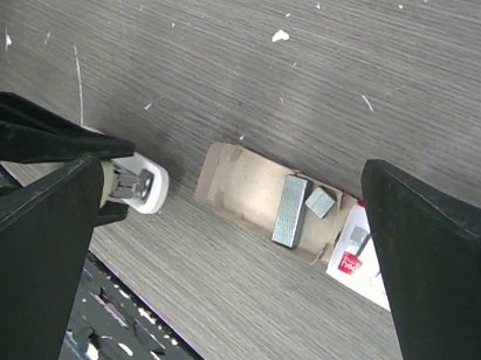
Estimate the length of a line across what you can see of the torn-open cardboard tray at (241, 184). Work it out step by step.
Physical span ≈ 4.1 cm
Edges: (255, 233), (286, 167)
Apparent span = √((286 − 255)² + (233 − 167)²) = 73 px
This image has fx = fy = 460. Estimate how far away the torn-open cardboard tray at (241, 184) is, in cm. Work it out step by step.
Distance from the camera = focal length × physical span / apparent span = 460 × 4.1 / 73 = 25.8 cm
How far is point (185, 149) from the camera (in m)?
0.294
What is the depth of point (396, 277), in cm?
12.0
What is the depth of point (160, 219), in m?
0.299
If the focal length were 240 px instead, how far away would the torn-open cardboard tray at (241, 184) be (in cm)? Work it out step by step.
Distance from the camera = focal length × physical span / apparent span = 240 × 4.1 / 73 = 13.5 cm
